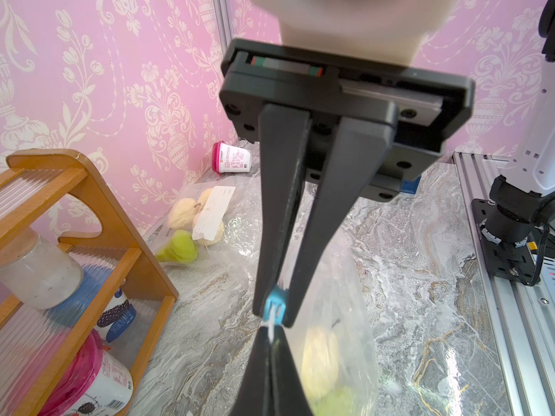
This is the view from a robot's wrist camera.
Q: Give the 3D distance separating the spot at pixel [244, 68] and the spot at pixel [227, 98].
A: 0.013 m
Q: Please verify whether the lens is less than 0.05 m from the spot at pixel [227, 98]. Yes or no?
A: No
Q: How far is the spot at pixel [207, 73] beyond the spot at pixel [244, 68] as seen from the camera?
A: 0.621 m
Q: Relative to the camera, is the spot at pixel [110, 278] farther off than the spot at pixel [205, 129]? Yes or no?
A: No
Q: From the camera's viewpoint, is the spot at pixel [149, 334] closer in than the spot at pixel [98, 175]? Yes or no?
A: No
